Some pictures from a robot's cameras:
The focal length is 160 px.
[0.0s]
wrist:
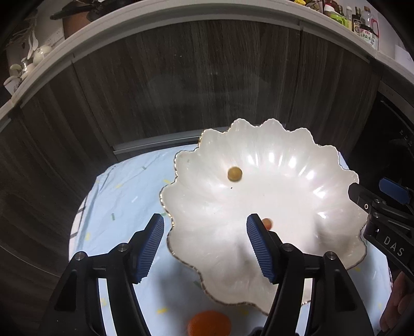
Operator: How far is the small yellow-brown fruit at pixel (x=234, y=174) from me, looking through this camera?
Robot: 25.2 cm.
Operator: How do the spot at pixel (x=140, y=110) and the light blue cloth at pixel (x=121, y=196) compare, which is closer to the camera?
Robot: The light blue cloth at pixel (x=121, y=196).
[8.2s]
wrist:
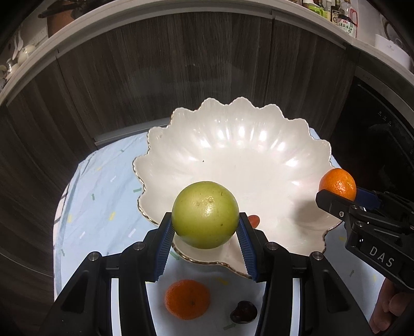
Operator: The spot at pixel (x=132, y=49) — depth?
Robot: 26.3 cm.
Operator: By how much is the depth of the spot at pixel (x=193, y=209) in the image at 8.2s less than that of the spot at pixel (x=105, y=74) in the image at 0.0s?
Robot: 18.8 cm.
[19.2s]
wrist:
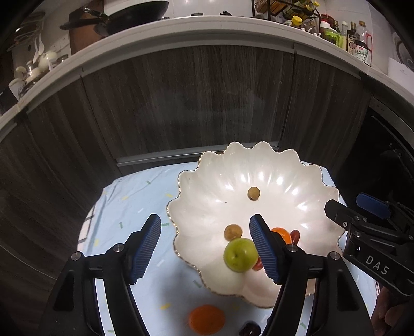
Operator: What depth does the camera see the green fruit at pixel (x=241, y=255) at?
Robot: 18.0 cm.
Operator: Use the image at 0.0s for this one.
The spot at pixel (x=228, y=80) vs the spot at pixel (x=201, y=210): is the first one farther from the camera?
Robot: Yep.
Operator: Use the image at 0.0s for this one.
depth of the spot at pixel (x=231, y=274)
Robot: 15.3 cm.
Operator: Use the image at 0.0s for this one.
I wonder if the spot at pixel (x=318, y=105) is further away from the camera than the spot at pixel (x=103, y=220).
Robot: Yep.
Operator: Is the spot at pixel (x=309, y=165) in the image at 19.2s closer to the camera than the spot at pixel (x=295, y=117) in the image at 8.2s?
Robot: Yep.
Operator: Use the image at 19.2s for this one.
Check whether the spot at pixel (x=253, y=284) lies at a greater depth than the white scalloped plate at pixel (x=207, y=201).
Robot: Nope.
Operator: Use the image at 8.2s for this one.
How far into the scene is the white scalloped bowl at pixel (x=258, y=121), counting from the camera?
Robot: 27.1 cm.
